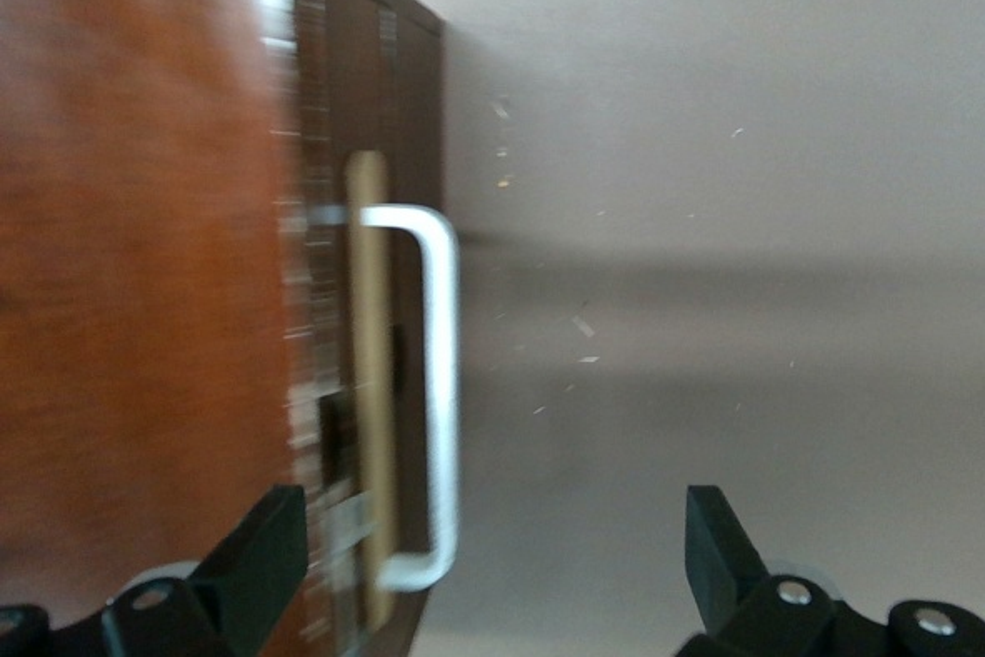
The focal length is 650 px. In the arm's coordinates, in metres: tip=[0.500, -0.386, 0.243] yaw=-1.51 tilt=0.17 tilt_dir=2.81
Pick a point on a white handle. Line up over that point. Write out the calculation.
White handle: at (430, 566)
Spot straight below the gripper: (547, 266)
Error right in the picture ≈ -0.041 m
Error up in the picture ≈ -0.085 m
Picture right, in the arm's axes = (cos(yaw), sin(yaw)) = (cos(-1.51), sin(-1.51)) = (0.061, -0.998)
Picture up, in the arm's axes = (-sin(yaw), cos(yaw)) = (0.998, 0.061)
Move = error right × picture right + error up × picture up = -0.041 × (0.061, -0.998) + (-0.085) × (0.998, 0.061) = (-0.087, 0.036) m
Goal = tip + move = (0.500, -0.386) + (-0.087, 0.036) = (0.413, -0.350) m
Length of the move = √((-0.087)² + 0.036²) = 0.094 m
Lined up before the move (within 0.02 m)? 0.094 ≥ 0.02, so no
